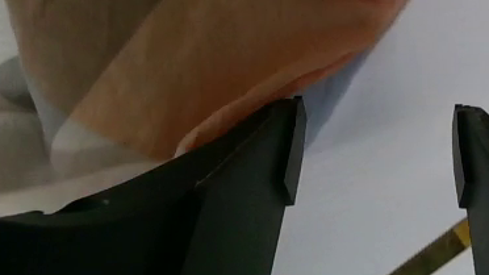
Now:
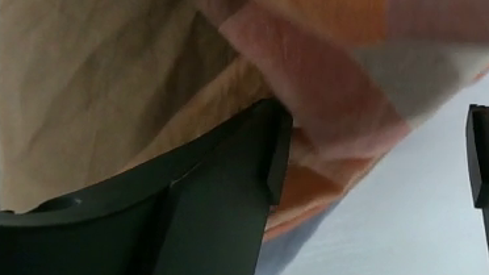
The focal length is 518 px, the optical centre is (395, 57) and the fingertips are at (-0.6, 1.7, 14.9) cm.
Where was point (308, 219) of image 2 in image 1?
[342, 66]
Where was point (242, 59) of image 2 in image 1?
out of view
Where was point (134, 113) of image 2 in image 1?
out of view
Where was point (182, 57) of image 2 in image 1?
out of view
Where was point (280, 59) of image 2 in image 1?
out of view
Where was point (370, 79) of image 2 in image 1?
out of view
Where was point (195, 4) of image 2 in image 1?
out of view
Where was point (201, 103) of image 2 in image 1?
out of view
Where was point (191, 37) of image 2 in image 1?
out of view
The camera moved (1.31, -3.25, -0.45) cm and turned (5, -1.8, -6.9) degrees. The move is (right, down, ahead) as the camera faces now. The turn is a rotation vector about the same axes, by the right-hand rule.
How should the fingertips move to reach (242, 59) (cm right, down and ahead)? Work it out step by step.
In image 1: out of view, so can't triangulate
Depth ≈ 13.7 cm
Right of the camera = (x − centre x) × depth / focal length = (242 − 395) × 13.7 / 518 = -4.0 cm
Down from the camera = (y − centre y) × depth / focal length = (59 − 57) × 13.7 / 518 = 0.1 cm
Offset = (right, down, depth) − fingertips = (-4.0, 0.1, 13.7) − (-0.6, 1.7, 14.9) = (-3.4, -1.6, -1.2) cm
Between the fingers? no
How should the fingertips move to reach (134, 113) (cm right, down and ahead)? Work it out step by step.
In image 1: out of view, so can't triangulate
Depth ≈ 13.1 cm
Right of the camera = (x − centre x) × depth / focal length = (134 − 395) × 13.1 / 518 = -6.6 cm
Down from the camera = (y − centre y) × depth / focal length = (113 − 57) × 13.1 / 518 = 1.4 cm
Offset = (right, down, depth) − fingertips = (-6.6, 1.4, 13.1) − (-0.6, 1.7, 14.9) = (-6.0, -0.3, -1.8) cm
Between the fingers? no
